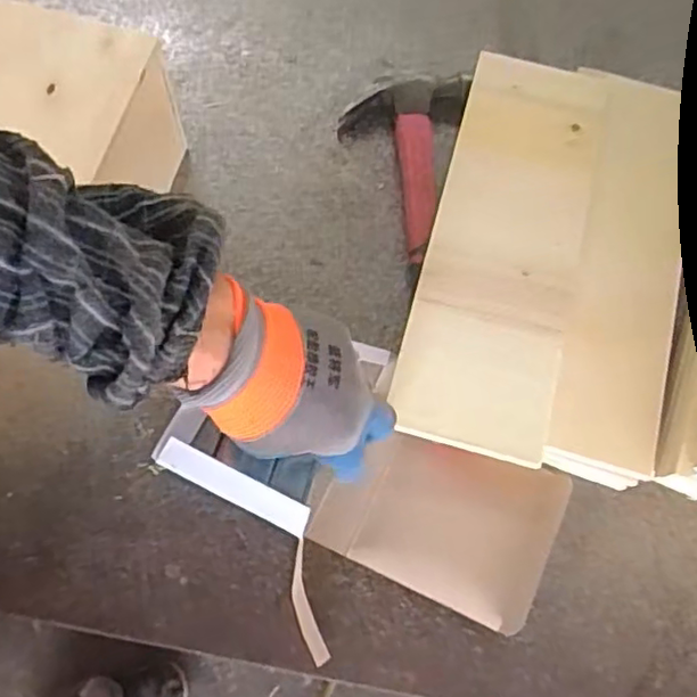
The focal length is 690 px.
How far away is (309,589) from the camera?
49.1 cm

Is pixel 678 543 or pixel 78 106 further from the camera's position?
pixel 678 543

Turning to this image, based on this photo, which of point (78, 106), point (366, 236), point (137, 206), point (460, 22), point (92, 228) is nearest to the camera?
point (92, 228)

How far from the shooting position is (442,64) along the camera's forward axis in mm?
665

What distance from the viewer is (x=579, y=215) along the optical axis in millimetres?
556

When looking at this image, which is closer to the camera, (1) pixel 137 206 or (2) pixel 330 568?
(1) pixel 137 206

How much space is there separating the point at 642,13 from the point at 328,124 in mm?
330

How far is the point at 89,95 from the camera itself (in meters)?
0.465

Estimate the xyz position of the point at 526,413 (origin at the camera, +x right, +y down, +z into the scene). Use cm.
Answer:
(12.7, 4.7, 49.3)

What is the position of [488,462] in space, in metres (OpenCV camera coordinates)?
(0.101, 0.083, 0.504)

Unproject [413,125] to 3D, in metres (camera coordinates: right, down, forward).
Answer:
(0.056, -0.192, 0.598)

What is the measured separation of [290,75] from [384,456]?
14.27 inches

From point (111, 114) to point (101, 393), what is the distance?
21.3 cm

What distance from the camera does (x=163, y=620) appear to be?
1.591 ft

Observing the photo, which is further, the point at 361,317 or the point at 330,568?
the point at 361,317

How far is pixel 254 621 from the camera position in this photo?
48.5 cm

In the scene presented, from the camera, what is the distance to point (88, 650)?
3.906 feet

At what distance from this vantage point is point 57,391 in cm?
52.1

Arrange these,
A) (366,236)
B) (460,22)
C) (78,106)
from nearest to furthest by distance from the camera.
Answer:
(78,106), (366,236), (460,22)

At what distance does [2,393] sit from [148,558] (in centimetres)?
16.6

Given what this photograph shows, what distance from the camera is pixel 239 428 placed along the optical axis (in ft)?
1.299

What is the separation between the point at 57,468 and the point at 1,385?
7.7 centimetres

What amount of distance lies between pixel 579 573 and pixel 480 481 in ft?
0.322
